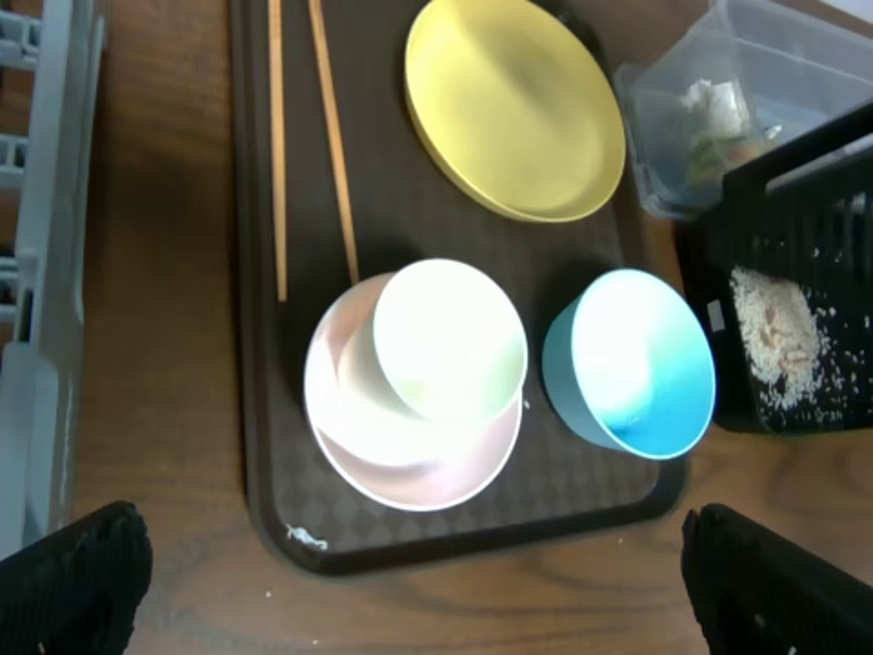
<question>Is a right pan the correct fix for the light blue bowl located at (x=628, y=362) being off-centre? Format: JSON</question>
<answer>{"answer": "yes"}</answer>
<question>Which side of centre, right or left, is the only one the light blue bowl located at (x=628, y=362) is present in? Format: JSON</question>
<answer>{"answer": "right"}</answer>
